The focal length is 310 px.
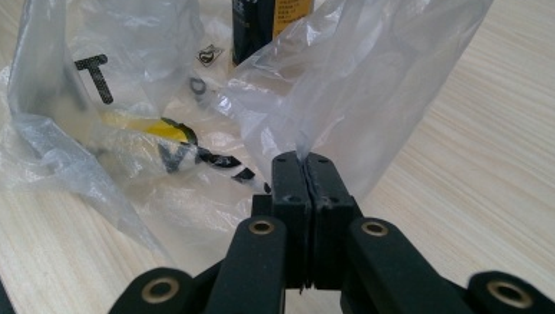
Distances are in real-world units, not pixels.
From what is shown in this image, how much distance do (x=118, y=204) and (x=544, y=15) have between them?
0.428 metres

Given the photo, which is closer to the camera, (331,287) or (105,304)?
(331,287)

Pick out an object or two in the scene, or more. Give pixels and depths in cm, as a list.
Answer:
- orange label (293, 0): 16.7 cm

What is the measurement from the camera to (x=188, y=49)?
0.742ft

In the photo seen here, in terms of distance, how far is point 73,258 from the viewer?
16.1 cm

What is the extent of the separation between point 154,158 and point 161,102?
53mm

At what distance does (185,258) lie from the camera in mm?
164

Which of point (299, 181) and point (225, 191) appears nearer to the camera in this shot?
point (299, 181)

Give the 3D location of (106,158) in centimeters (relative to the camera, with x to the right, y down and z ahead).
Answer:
(-10.3, 0.1, 18.5)

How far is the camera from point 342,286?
78 millimetres

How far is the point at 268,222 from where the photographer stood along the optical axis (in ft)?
0.240

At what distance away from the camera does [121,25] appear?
19.2cm

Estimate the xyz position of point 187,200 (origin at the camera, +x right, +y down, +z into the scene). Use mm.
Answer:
(-53, 25, 181)

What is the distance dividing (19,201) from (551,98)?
1.252ft

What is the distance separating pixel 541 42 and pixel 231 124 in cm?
30.2

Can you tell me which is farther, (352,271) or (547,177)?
(547,177)

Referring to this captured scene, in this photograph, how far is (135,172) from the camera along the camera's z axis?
0.185 m

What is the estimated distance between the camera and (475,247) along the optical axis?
0.584 feet
